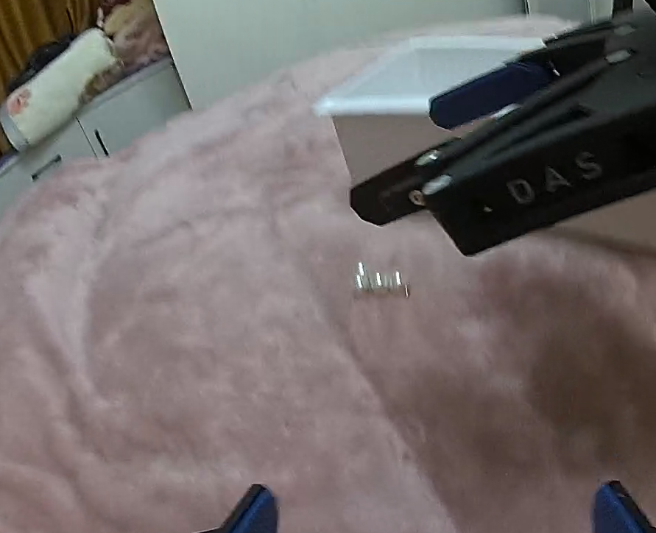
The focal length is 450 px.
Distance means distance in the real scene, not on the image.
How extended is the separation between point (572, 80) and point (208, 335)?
242 mm

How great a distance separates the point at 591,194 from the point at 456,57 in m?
0.376

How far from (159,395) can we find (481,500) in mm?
188

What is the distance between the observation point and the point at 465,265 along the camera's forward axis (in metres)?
0.286

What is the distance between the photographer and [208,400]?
0.784 feet

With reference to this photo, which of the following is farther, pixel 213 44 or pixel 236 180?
pixel 213 44

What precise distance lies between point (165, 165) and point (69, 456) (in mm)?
399

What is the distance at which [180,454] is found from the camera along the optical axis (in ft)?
0.706

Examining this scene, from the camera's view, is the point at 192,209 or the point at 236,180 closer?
the point at 192,209

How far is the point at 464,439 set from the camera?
0.196m

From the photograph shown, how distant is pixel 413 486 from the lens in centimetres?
18.3

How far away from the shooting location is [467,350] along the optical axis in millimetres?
235

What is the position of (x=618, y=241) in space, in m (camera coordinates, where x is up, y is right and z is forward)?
(0.027, 0.199, 0.271)

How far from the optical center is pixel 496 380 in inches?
8.51

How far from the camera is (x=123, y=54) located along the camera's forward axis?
1336 millimetres

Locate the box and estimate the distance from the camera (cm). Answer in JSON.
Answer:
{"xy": [395, 89], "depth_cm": 40.7}

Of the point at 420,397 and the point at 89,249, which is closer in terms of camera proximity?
the point at 420,397

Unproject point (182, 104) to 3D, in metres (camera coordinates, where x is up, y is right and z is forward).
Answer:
(0.580, -0.527, 1.471)
